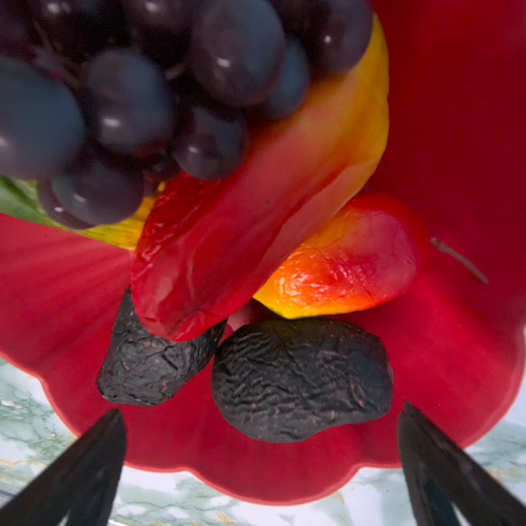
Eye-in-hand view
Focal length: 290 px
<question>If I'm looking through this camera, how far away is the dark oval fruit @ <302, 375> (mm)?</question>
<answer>117 millimetres</answer>
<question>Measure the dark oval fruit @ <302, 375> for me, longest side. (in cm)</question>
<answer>7.7 centimetres</answer>
